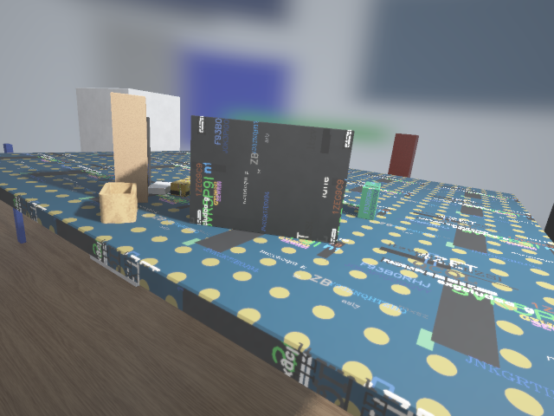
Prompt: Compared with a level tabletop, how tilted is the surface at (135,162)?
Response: 90 degrees

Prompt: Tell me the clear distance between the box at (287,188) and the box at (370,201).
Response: 3.1 inches

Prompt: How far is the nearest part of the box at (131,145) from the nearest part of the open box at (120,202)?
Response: 0.9 inches

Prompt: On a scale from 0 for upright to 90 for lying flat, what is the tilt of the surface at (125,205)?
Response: 0 degrees

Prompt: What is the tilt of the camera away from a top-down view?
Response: 75 degrees

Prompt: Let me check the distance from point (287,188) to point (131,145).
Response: 11.0 inches

